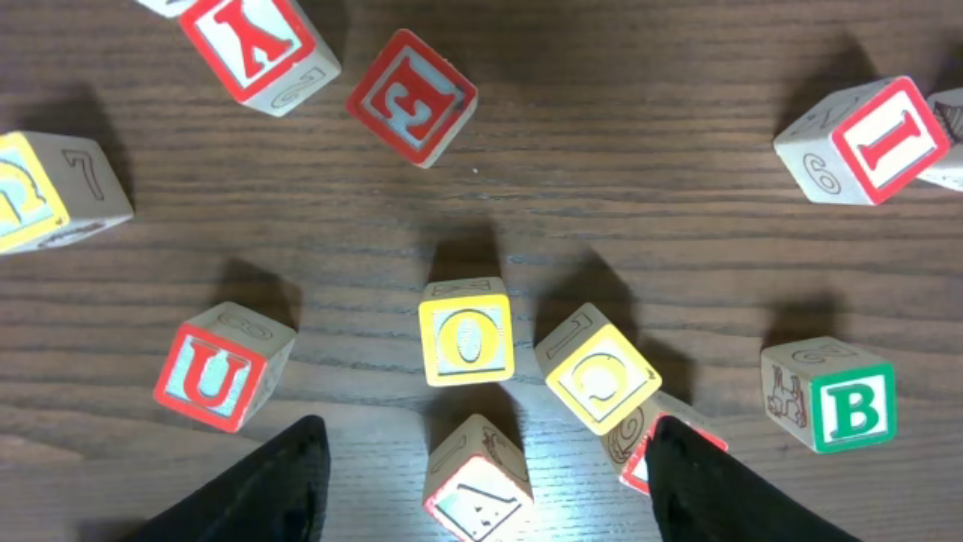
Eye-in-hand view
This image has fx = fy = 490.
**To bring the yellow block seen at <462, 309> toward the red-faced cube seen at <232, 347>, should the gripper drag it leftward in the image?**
yes

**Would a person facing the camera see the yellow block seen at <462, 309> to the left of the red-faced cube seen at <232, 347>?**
yes

